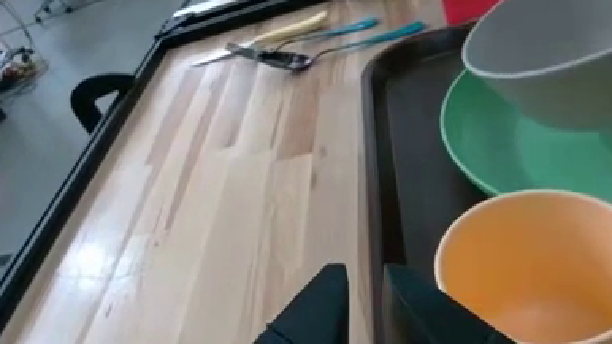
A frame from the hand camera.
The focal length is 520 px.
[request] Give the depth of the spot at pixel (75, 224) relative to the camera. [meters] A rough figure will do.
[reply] 0.55 m.
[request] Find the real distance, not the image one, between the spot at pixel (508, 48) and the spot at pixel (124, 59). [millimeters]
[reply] 4036 mm.
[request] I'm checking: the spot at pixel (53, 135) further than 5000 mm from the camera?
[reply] No.
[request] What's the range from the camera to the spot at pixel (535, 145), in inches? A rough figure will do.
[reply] 15 in.
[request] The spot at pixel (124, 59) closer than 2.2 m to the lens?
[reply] No.
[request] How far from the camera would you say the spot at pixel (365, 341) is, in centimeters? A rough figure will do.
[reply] 32 cm.
